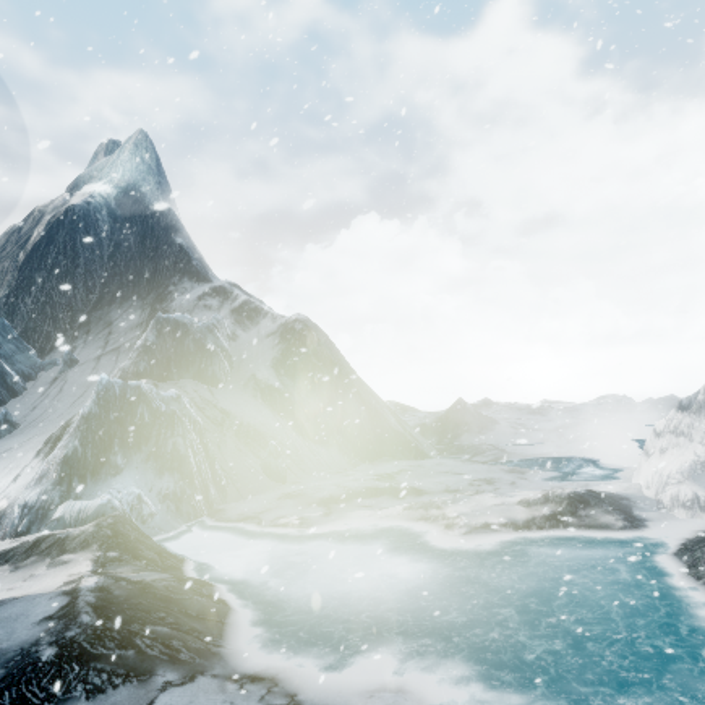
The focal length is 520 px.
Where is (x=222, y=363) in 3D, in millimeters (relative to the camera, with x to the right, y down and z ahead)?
(-7804, 879, 32226)

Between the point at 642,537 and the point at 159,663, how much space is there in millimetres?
12090

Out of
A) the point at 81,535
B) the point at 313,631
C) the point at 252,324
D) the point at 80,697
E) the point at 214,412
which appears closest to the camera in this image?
the point at 80,697

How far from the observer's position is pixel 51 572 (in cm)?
1219

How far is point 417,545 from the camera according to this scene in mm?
14416

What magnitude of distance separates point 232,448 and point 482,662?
20.5 metres

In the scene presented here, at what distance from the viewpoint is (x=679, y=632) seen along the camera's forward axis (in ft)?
26.8

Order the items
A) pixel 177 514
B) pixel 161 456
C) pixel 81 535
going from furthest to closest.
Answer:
pixel 161 456, pixel 177 514, pixel 81 535

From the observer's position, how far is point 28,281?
42.2 m

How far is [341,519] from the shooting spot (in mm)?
18007

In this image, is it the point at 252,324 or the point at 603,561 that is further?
the point at 252,324

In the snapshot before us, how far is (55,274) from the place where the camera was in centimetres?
4324

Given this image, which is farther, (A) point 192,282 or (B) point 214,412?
(A) point 192,282

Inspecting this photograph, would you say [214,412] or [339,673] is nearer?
[339,673]

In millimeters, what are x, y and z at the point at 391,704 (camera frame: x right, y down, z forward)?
(523, 4694, 6501)

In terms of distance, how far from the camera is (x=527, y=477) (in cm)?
2387

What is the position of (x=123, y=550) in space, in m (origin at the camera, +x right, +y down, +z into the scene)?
(-5.78, 5.10, 13.21)

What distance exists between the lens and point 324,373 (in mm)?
34607

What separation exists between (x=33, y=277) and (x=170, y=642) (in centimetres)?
4176

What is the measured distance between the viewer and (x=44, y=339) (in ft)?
130

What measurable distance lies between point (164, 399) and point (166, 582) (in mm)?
15702

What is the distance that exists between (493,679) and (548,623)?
2.33m

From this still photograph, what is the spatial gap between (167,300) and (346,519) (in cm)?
2934
